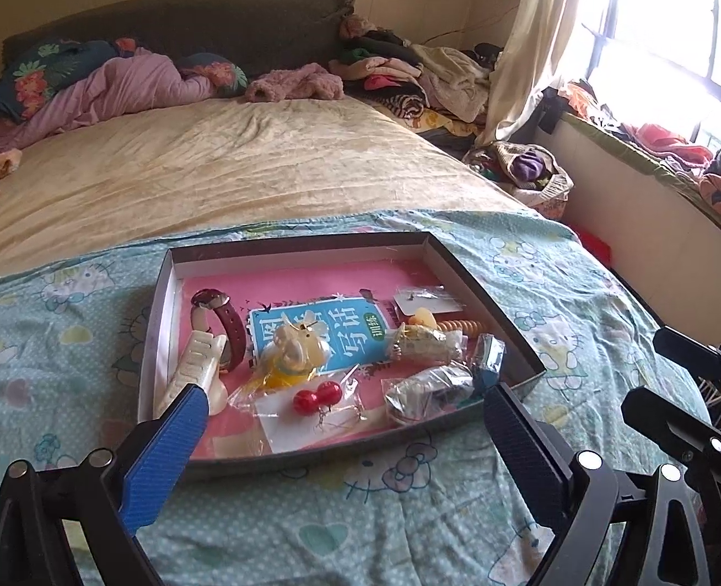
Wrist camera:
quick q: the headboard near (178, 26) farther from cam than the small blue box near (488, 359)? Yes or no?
yes
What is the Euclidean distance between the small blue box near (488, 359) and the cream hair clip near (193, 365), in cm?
22.0 centimetres
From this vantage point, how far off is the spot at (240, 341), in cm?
21.9 centimetres
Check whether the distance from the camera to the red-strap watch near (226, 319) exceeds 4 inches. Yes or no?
yes
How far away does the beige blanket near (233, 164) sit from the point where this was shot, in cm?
58.1 centimetres
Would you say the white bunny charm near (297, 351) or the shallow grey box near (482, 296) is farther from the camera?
the shallow grey box
